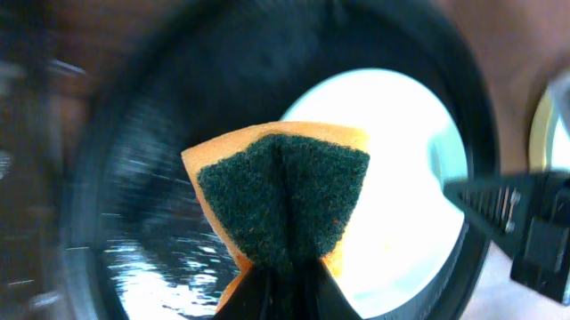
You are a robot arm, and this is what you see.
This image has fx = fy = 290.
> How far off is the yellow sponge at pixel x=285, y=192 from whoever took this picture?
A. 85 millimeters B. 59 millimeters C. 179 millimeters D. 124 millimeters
A
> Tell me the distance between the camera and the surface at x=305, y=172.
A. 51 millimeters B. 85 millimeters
B
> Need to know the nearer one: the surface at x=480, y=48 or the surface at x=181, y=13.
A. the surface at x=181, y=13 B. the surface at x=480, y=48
A
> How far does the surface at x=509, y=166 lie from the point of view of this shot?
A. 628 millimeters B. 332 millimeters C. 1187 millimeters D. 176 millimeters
B
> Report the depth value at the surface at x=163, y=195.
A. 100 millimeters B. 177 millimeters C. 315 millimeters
B
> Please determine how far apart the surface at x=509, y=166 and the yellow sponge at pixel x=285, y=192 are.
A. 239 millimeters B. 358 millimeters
B
